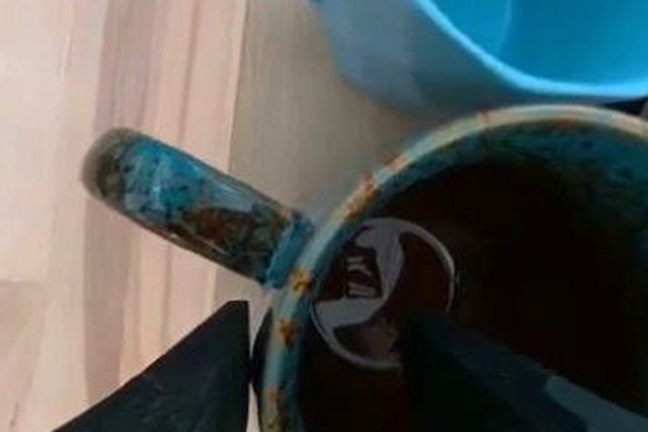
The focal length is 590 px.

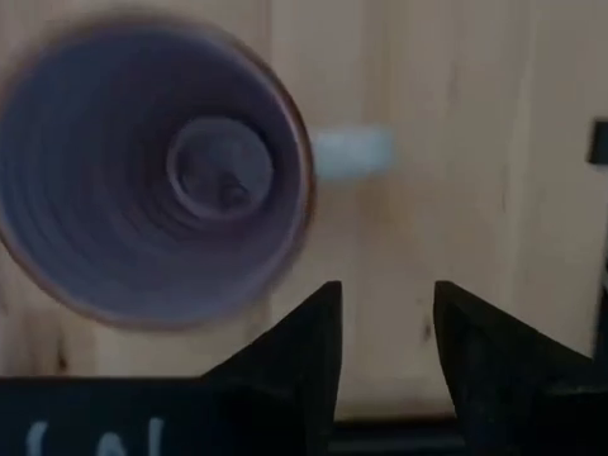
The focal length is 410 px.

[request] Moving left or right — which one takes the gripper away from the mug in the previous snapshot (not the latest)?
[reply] Left.
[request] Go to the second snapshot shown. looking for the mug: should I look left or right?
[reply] Left.
